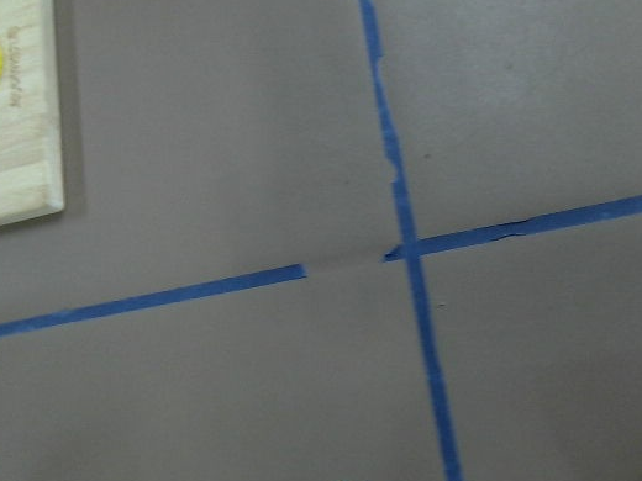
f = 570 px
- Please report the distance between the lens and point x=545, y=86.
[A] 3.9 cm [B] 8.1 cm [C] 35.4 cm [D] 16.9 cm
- C
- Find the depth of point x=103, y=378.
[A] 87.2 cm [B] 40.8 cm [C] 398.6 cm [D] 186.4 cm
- B
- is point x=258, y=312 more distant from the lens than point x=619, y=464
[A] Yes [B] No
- A
